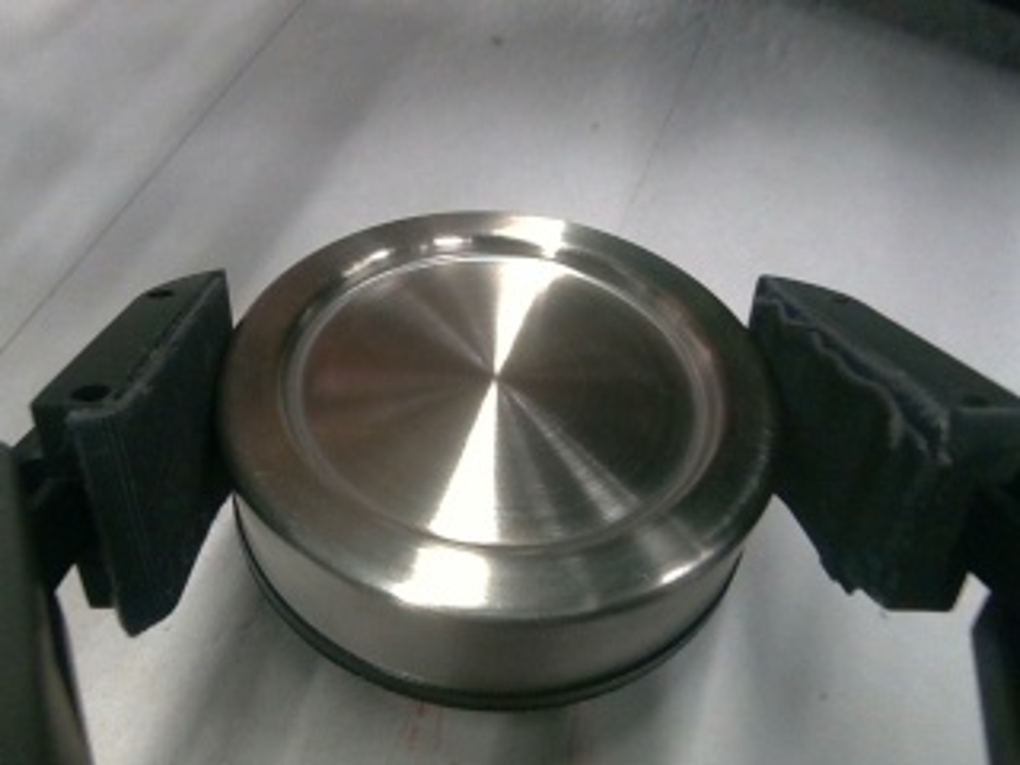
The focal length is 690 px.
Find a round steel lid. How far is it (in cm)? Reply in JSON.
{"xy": [498, 415], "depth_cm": 9.1}
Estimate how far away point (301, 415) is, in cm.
9.0
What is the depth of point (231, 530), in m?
0.107
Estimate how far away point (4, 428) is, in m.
0.118
